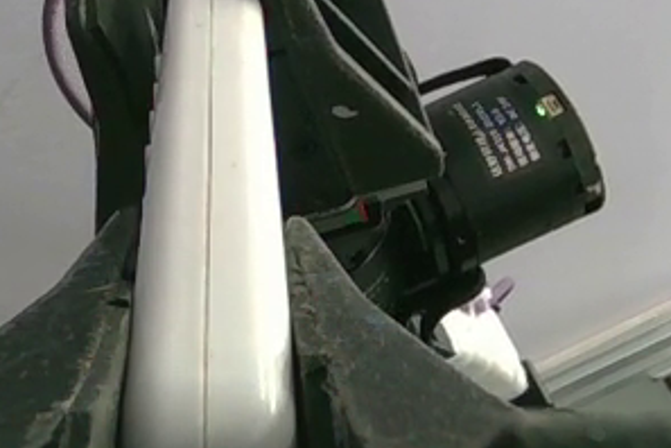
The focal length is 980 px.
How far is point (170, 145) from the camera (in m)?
0.121
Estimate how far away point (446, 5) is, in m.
0.778
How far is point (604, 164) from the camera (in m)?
0.838
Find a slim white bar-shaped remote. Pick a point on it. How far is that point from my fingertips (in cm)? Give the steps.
Where the fingertips would meet: pixel (212, 228), depth ≈ 14.9 cm
Slim white bar-shaped remote: pixel (208, 428), depth ≈ 8.6 cm
Ahead = object depth − fingertip depth = 8.6 − 14.9 = -6.3 cm
Right of the fingertips ≈ 0.1 cm
Down from the fingertips ≈ 1.0 cm
Straight-line distance = √(ahead² + right² + down²) = √((-6.3)² + 0.1² + 1.0²) = 6.4 cm
